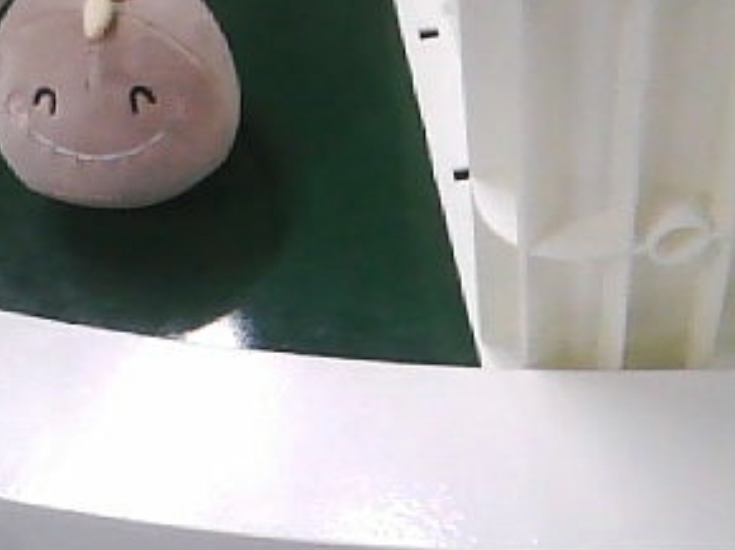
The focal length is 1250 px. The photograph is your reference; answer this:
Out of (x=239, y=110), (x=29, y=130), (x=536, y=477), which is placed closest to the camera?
(x=536, y=477)

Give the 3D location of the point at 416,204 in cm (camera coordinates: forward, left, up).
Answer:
(46.4, -1.8, 2.6)

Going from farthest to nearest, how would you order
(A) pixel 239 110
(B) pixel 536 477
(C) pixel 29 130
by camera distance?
(A) pixel 239 110 > (C) pixel 29 130 > (B) pixel 536 477

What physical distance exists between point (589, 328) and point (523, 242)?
41 millimetres

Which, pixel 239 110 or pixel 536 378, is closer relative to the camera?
pixel 536 378

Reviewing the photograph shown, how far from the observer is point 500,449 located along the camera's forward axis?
1.121 ft

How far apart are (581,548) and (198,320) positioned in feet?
0.582

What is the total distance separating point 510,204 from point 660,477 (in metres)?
0.084

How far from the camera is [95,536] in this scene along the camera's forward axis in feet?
1.175

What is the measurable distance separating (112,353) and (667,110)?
0.183m

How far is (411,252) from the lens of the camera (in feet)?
1.477

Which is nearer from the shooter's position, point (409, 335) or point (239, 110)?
point (409, 335)

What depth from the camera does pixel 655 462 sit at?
332mm

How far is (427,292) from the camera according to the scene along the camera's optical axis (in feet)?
1.435

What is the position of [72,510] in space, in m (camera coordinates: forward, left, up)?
(0.349, 0.080, -0.064)

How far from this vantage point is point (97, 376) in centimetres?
37.7

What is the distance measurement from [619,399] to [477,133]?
0.286 feet

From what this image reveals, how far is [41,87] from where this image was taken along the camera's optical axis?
0.419 meters

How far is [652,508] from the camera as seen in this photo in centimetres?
32.3

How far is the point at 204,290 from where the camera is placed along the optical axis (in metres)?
0.452

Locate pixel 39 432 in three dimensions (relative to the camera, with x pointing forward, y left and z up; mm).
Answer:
(367, 93, -45)

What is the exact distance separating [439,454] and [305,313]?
111mm

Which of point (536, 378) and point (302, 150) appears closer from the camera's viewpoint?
point (536, 378)
